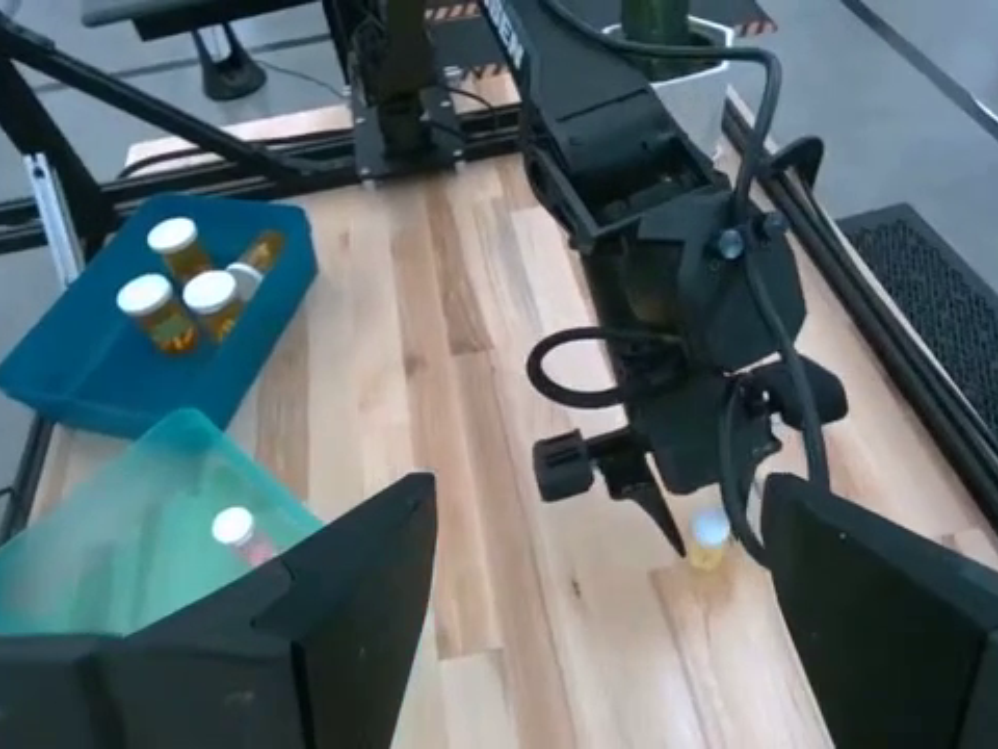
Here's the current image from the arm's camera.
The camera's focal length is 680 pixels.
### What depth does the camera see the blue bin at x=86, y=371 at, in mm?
638

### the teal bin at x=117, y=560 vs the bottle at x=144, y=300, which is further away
bottle

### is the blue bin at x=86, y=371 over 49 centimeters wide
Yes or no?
no

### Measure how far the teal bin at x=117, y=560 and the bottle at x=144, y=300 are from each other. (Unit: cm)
22.9

